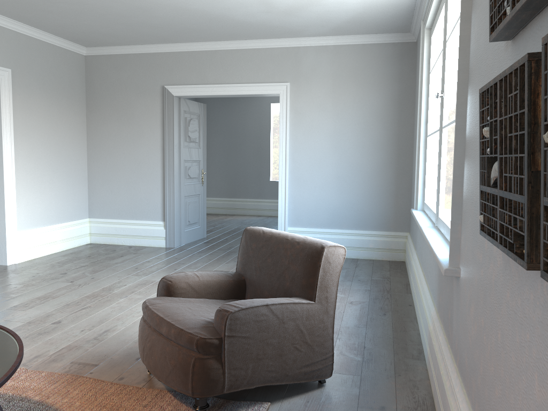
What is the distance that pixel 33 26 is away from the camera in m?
5.51

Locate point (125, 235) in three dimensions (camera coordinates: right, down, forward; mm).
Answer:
(-2098, 463, 6703)

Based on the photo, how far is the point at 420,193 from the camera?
4.42 meters

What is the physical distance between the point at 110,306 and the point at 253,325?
2.13 metres

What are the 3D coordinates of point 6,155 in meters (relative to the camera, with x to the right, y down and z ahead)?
(-2.99, -0.52, 5.31)

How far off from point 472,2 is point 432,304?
5.87ft

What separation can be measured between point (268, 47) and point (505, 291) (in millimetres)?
5287

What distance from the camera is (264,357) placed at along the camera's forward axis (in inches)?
90.1

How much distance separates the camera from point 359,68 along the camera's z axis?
229 inches

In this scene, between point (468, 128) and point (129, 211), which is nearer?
point (468, 128)

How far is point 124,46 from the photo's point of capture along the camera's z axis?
6.43m

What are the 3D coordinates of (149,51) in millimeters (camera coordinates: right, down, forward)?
(-1685, -2041, 6400)

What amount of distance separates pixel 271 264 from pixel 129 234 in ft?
14.5

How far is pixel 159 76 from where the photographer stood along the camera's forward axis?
642 centimetres

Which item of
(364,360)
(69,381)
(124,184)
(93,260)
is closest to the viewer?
(69,381)

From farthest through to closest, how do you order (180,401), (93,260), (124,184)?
1. (124,184)
2. (93,260)
3. (180,401)

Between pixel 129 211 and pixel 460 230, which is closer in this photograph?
pixel 460 230

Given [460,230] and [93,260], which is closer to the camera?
[460,230]

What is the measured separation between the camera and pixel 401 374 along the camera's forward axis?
2751 mm

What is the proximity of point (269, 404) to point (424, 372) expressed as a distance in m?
0.99

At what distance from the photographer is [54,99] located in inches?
239

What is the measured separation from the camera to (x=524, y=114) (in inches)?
37.2

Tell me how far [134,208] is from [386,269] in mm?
3548
